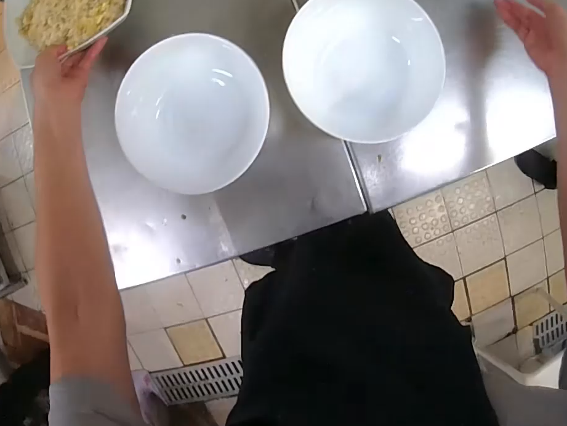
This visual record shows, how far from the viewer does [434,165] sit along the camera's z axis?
104.7cm

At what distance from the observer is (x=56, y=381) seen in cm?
24.5

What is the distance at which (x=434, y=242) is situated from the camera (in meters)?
1.338

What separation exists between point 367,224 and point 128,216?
520 mm

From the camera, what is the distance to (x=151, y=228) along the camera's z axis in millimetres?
529

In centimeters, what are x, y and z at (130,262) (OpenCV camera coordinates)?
(-23.1, 8.1, 54.2)

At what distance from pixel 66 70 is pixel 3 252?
4.672 feet

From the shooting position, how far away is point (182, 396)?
151.3 centimetres

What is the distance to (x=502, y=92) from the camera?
0.473 m

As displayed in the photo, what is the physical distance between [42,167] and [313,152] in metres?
0.336

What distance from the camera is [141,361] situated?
1473mm

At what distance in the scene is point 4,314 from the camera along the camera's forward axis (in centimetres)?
148.8

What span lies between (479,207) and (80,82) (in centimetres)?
133.5

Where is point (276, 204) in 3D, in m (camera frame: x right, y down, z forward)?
(-0.009, -0.012, 0.512)

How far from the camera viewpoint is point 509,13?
38.2cm

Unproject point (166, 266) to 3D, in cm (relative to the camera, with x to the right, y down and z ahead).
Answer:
(-17.1, 8.2, 53.7)

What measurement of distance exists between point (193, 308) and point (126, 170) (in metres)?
0.993
